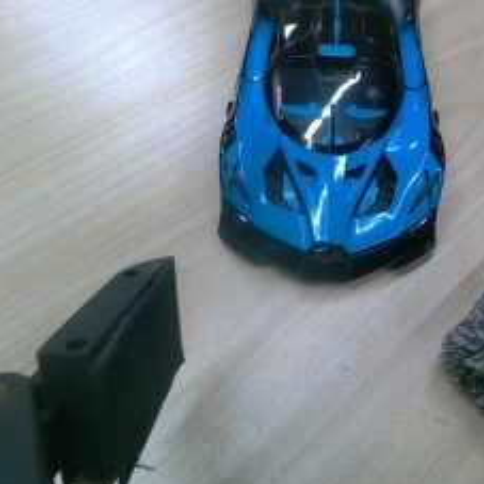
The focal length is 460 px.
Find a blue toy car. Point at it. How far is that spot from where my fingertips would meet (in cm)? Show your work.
Where the fingertips would meet: at (336, 286), depth ≈ 11.4 cm
Blue toy car: at (331, 146), depth ≈ 13.4 cm
Ahead = object depth - fingertip depth = 13.4 - 11.4 = 2.0 cm
Right of the fingertips ≈ 0.0 cm
Down from the fingertips ≈ -3.9 cm
Straight-line distance = sqrt(ahead^2 + right^2 + down^2) = sqrt(2.0^2 + 0.0^2 + (-3.9)^2) = 4.4 cm
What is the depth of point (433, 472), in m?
0.117
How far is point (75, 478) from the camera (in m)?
0.069
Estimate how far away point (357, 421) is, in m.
0.123
